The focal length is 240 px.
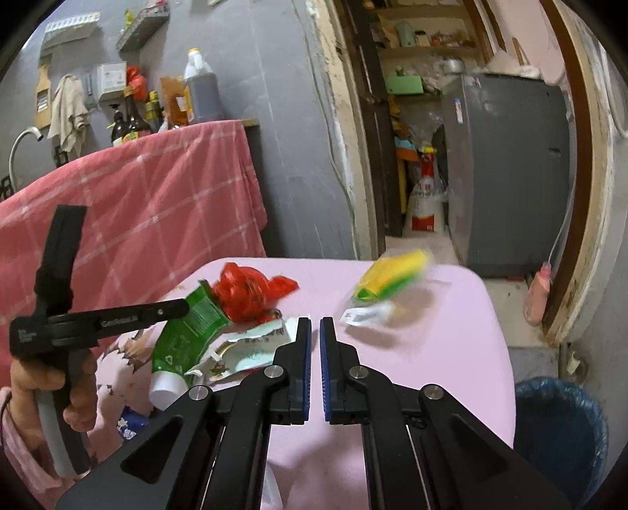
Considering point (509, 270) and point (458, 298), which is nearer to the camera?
point (458, 298)

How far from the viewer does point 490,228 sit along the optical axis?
0.753 metres

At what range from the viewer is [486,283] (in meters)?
0.855

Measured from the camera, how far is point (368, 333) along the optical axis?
8.24 inches

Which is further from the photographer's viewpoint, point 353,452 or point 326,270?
point 326,270

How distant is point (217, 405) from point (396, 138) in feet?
4.695

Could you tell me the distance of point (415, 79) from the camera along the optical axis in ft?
3.609

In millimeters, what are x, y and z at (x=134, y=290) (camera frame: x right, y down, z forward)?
(-276, 46, 301)

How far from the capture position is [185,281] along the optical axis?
37.3 centimetres

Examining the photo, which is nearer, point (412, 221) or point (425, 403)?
point (425, 403)

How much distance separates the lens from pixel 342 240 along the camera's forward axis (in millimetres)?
643

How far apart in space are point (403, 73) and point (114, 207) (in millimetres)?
1739

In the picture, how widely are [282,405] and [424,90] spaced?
5.713ft

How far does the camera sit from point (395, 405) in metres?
0.062

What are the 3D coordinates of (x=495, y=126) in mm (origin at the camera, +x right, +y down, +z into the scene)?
(641, -470, 554)

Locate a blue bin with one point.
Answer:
(557, 428)

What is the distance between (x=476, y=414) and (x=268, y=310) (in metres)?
0.225

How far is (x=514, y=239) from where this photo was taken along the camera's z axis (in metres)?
0.721

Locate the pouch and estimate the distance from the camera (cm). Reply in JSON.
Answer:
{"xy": [188, 334], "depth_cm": 19.1}
